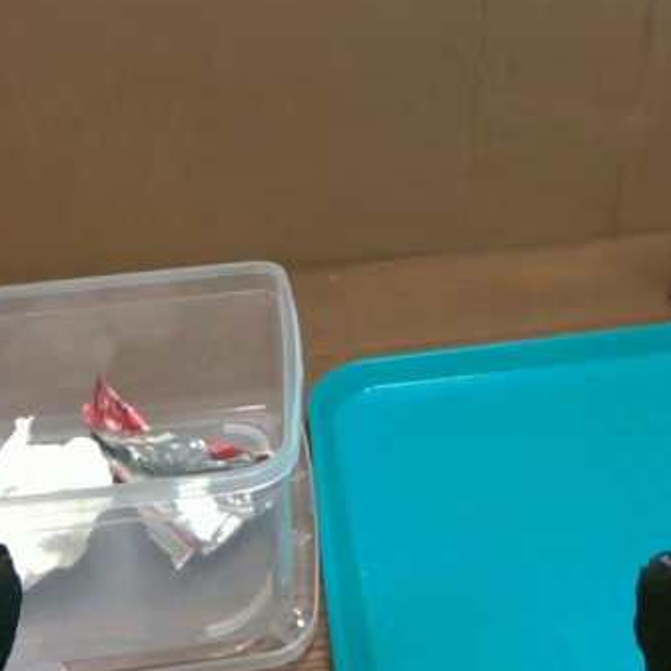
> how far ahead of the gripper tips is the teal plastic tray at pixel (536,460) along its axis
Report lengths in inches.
8.9 inches
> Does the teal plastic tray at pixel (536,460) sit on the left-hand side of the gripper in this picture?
no
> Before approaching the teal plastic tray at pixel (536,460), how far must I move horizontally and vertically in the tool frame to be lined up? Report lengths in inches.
right 4.5 inches and down 5.6 inches
